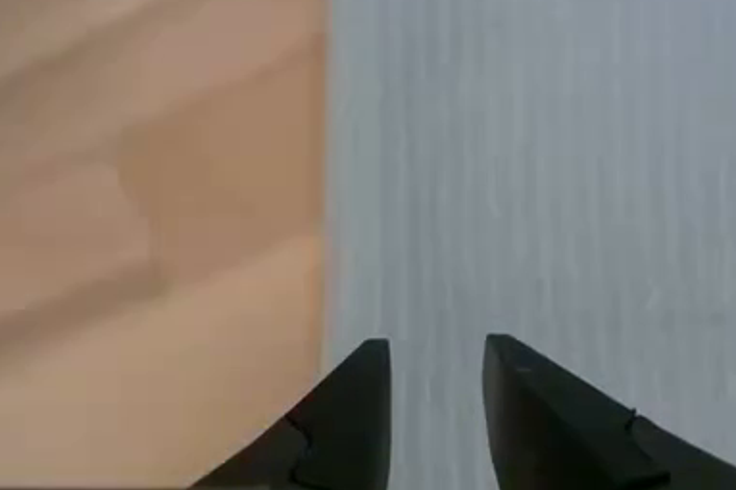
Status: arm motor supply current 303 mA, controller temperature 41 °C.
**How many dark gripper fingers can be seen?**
two

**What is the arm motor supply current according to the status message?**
The arm motor supply current is 303 mA.

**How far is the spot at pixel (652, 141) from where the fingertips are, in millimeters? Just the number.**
120

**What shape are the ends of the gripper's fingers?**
tapered with blunt tips

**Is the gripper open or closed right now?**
The gripper is open, with a gap between its fingers.

